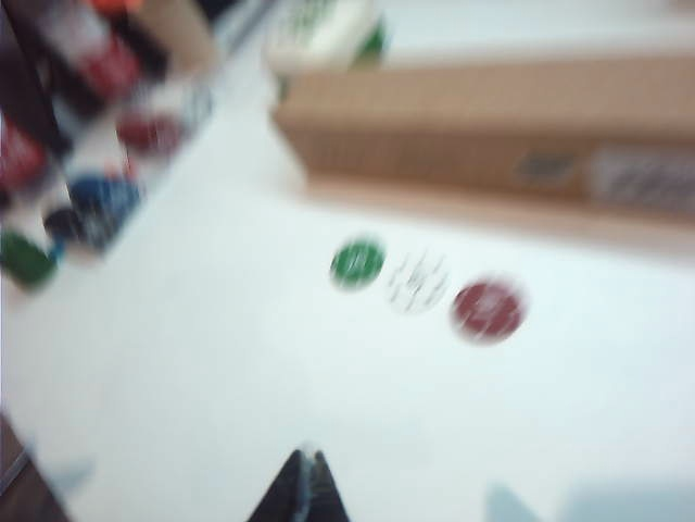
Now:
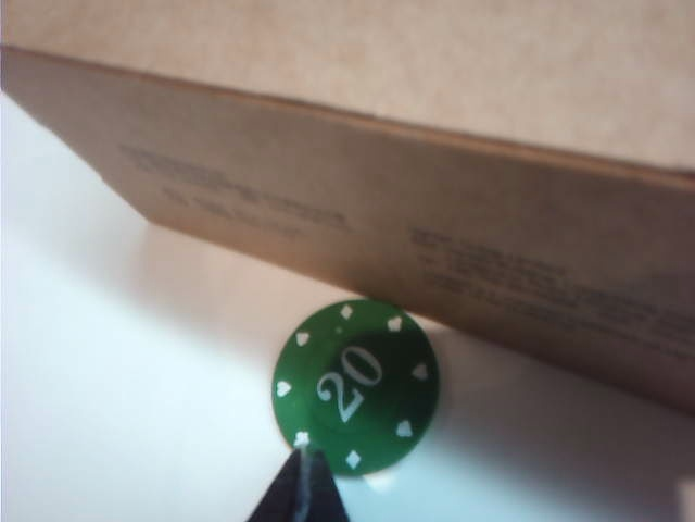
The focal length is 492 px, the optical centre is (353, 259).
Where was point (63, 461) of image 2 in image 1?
[289, 251]
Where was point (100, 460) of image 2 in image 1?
[302, 248]
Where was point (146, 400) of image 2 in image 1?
[315, 230]
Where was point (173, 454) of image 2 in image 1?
[326, 241]
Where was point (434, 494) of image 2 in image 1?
[404, 233]
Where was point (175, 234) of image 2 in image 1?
[320, 184]
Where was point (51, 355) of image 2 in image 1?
[280, 225]
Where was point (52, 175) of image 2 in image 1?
[269, 173]
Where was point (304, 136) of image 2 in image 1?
[363, 130]
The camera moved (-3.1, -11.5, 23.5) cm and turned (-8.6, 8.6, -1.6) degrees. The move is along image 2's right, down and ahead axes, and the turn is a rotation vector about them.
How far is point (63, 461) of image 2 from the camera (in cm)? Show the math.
Same point in image 1: (289, 251)
Lens distortion: small
With the camera's turn undone = (289, 251) rotated by (8.6, -8.6, 1.6) degrees = (212, 172)
Shift in y = 172 − 461 = -289 px
Pixels from centre = 172 − 259 = -87 px
Depth = (focal length × move down − pixels from centre × move ahead) ÷ shift = (492 × (-11.5) − (-87) × 23.5) ÷ (-289) = (-5658 − (-2044.5)) ÷ (-289) = -3613.5 ÷ (-289) = 12.5 cm
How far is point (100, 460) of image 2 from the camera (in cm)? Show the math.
Same point in image 1: (302, 248)
Lens distortion: small
With the camera's turn undone = (302, 248) rotated by (8.6, -8.6, 1.6) degrees = (225, 169)
Shift in y = 169 − 460 = -291 px
Pixels from centre = 169 − 259 = -90 px
Depth = (focal length × move down − pixels from centre × move ahead) ÷ shift = (492 × (-11.5) − (-90) × 23.5) ÷ (-291) = (-5658 − (-2115)) ÷ (-291) = -3543 ÷ (-291) = 12.2 cm
